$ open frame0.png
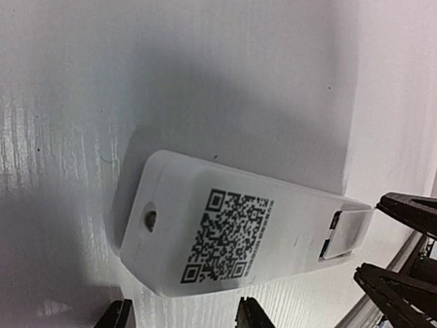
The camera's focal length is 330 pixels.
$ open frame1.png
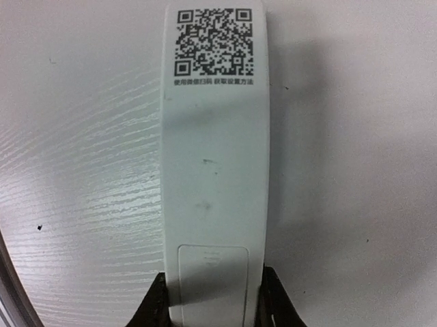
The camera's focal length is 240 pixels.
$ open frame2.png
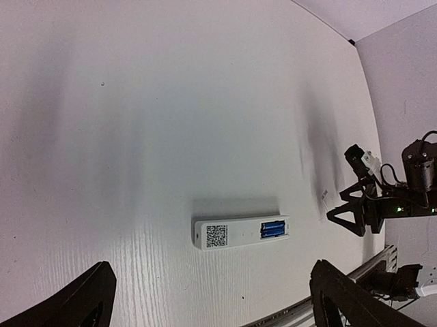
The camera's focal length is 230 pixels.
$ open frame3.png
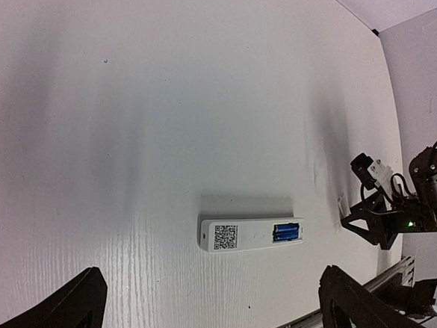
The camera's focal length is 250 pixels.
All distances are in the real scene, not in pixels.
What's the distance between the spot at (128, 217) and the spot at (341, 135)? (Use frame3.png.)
396 mm.

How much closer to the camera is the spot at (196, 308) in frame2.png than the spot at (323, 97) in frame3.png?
166 mm.

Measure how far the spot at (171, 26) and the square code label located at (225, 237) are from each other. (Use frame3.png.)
262 mm.

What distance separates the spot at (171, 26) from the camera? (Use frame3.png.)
286 mm.

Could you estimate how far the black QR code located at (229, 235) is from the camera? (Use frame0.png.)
89 mm.

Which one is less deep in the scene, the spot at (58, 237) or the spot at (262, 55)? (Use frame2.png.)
The spot at (58, 237).

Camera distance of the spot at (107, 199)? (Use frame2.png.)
237 mm.

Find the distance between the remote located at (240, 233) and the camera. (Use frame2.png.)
287 mm.

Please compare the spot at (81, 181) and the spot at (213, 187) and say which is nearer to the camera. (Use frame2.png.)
The spot at (81, 181).

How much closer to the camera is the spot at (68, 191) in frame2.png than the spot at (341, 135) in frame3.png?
226 mm.

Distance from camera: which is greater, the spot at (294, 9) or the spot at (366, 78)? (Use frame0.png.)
The spot at (366, 78).

